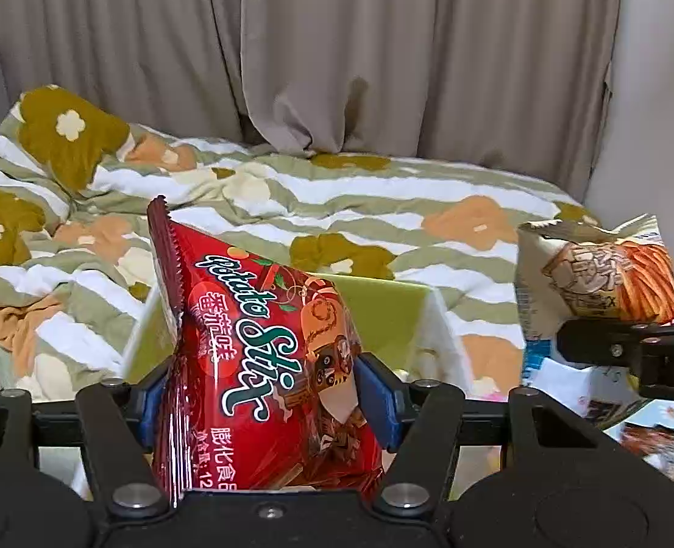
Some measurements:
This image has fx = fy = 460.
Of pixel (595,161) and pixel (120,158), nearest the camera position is pixel (120,158).
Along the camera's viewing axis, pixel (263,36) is 112.9 centimeters out.
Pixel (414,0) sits 115.3 centimeters from the camera.
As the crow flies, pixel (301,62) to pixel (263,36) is 14.4 centimeters.
